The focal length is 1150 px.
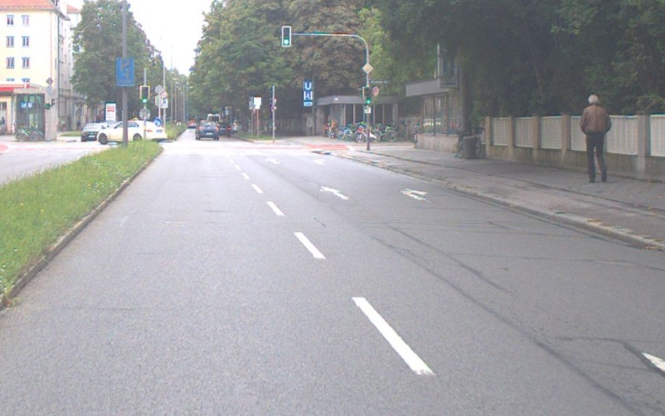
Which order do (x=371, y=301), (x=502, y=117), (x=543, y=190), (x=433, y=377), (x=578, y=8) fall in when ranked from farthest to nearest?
(x=502, y=117)
(x=578, y=8)
(x=543, y=190)
(x=371, y=301)
(x=433, y=377)

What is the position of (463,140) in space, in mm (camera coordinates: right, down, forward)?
(4844, -2399, 43380)

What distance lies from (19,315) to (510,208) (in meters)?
14.5

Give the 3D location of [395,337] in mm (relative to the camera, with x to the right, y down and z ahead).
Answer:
(442, 865, 8322)

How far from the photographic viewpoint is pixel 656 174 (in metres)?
26.7

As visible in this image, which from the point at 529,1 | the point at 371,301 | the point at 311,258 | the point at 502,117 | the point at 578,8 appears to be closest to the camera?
the point at 371,301

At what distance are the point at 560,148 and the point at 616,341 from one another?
85.0 feet

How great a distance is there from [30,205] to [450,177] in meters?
18.1

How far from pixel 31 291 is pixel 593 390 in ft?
17.9

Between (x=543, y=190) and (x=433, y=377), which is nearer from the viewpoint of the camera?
(x=433, y=377)

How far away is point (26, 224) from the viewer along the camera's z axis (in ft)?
39.8

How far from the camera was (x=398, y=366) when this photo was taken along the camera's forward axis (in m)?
7.43

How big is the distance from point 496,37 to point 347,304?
30.3 m

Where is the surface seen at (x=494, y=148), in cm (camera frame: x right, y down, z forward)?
(564, -199, 4097)

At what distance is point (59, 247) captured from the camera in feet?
41.8

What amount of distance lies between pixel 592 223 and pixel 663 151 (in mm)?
8302

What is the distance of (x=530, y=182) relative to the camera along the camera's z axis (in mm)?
28278

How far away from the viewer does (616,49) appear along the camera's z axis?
29.8 meters

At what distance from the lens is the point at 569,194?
79.8ft

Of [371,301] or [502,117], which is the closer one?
[371,301]

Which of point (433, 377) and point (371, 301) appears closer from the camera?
point (433, 377)

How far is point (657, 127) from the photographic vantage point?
26.7 metres

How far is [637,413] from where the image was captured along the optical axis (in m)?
6.34
